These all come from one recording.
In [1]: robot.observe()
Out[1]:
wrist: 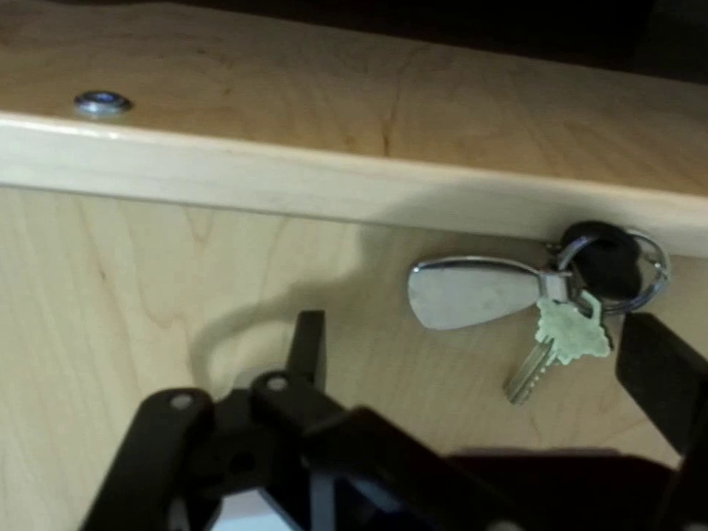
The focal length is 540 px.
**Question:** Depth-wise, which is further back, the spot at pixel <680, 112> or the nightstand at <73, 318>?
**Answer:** The spot at pixel <680, 112>.

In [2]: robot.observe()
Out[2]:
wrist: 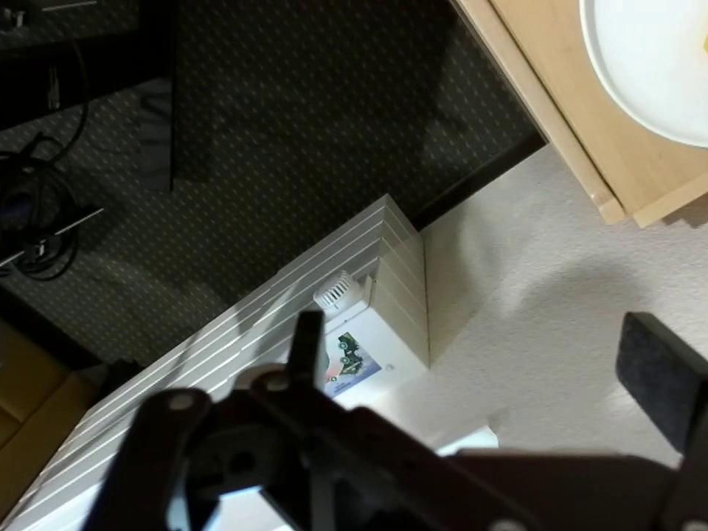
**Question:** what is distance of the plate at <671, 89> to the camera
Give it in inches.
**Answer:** 16.5 inches.

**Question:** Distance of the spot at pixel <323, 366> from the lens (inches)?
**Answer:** 5.5 inches.

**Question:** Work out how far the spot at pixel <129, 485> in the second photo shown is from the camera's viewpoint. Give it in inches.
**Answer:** 3.4 inches.

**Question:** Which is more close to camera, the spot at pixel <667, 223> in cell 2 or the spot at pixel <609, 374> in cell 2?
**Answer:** The spot at pixel <609, 374> in cell 2.

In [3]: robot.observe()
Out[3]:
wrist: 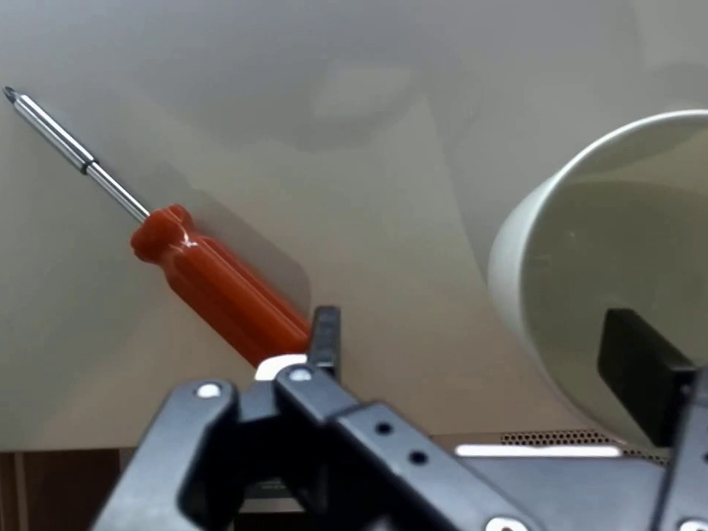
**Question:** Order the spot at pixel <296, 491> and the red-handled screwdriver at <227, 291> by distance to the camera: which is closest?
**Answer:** The spot at pixel <296, 491>.

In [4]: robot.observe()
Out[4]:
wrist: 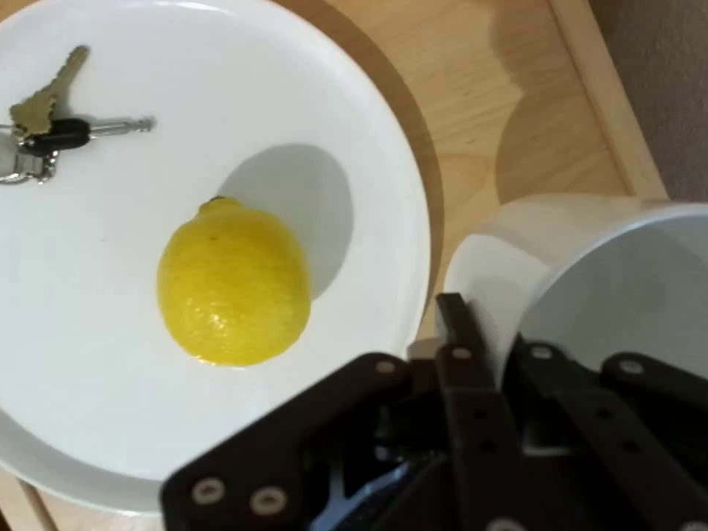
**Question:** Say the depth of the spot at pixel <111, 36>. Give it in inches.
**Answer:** 10.7 inches.

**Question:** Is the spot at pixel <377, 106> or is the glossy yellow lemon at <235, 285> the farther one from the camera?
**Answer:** The spot at pixel <377, 106>.

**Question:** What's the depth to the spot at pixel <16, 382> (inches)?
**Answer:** 11.2 inches.

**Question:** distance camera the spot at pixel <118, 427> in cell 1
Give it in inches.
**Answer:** 7.3 inches.

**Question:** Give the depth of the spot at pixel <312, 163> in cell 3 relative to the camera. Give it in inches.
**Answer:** 10.3 inches.

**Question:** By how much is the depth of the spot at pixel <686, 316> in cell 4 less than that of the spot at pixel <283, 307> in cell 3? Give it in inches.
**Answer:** 2.3 inches.

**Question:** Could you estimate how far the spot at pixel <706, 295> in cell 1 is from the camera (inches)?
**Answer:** 6.5 inches.

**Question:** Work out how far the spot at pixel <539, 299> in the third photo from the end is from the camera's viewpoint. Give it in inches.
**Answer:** 27.8 inches.

